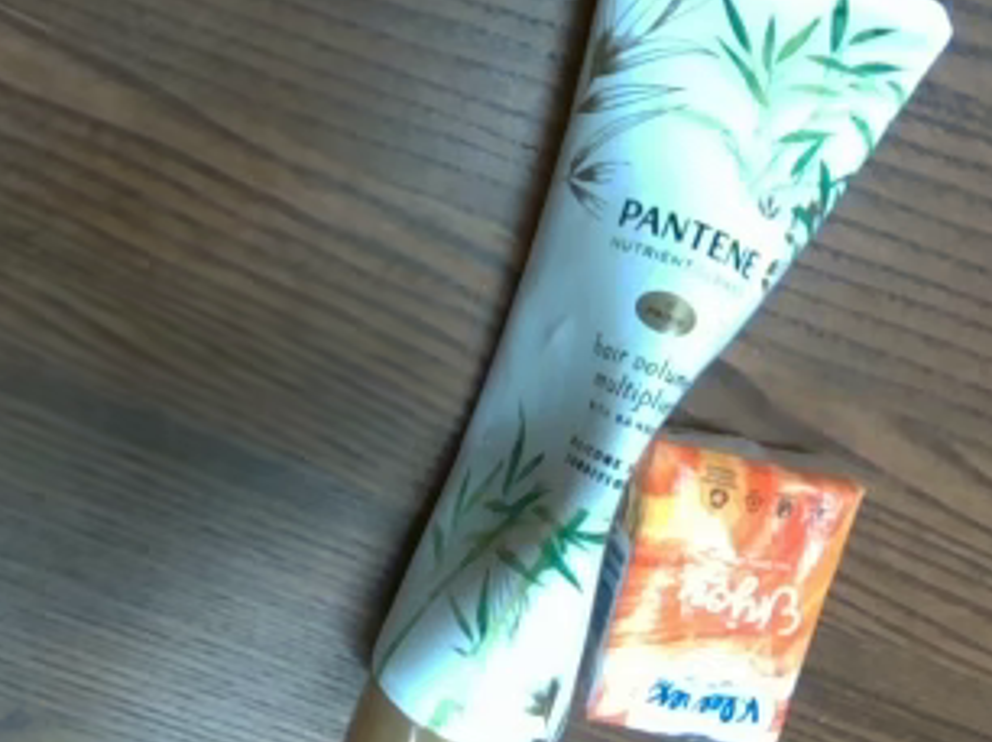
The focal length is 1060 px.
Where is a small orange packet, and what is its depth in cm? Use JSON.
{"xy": [737, 520], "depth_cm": 24.7}
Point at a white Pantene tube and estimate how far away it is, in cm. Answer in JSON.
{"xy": [760, 59], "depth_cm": 21.3}
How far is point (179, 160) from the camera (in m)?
0.24
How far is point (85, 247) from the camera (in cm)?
23.9
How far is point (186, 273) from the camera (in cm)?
24.4
